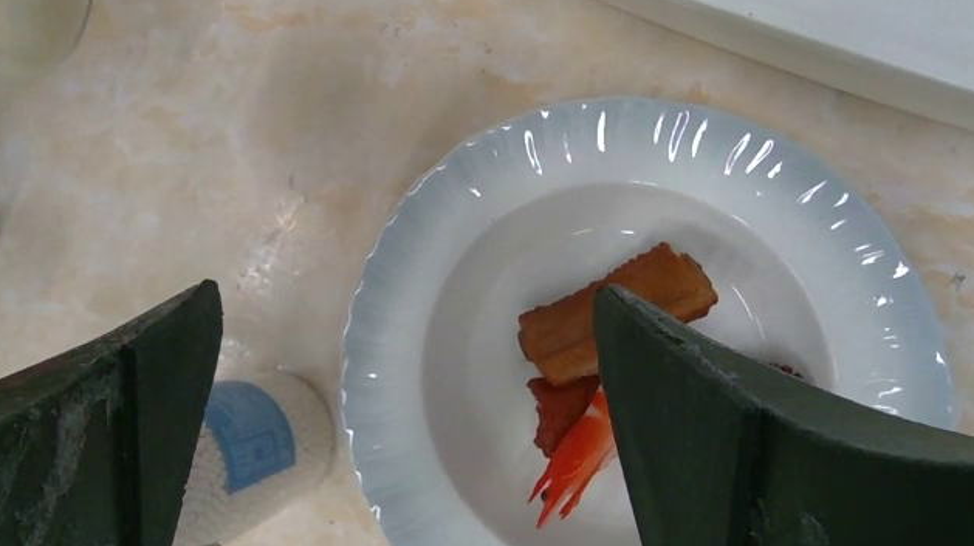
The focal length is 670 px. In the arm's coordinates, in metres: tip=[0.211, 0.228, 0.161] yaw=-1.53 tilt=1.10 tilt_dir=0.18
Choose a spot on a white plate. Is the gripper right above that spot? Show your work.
White plate: at (603, 178)
Spot straight below the gripper: (499, 322)
Error right in the picture ~ 0.045 m
Error up in the picture ~ 0.053 m
Picture right, in the arm's axes = (cos(yaw), sin(yaw)) = (cos(-1.53), sin(-1.53)) = (0.041, -0.999)
Picture up, in the arm's axes = (-sin(yaw), cos(yaw)) = (0.999, 0.041)
Move = error right * picture right + error up * picture up = 0.045 * (0.041, -0.999) + 0.053 * (0.999, 0.041) = (0.055, -0.043) m
New position = tip + move = (0.211, 0.228) + (0.055, -0.043) = (0.266, 0.185) m
Length of the move = sqrt(0.055**2 + (-0.043)**2) = 0.070 m
Lined up (within 0.02 m)? 0.070 >= 0.02, so no
